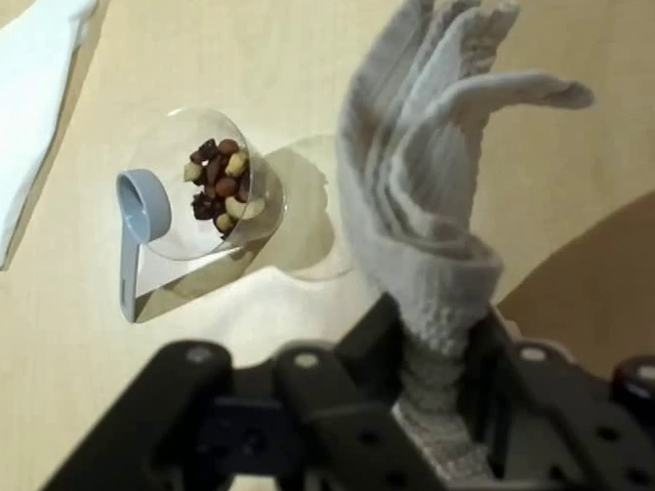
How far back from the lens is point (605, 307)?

About 36.4 cm from the camera.

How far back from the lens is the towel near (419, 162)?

About 15.4 cm from the camera.

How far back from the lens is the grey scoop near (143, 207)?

About 36.6 cm from the camera.

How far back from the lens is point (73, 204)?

About 54.0 cm from the camera.

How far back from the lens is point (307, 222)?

About 44.7 cm from the camera.

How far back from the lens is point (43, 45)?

About 55.7 cm from the camera.

